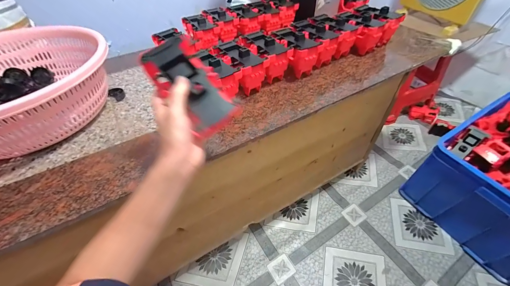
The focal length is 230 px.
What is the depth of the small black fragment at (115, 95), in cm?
58.0
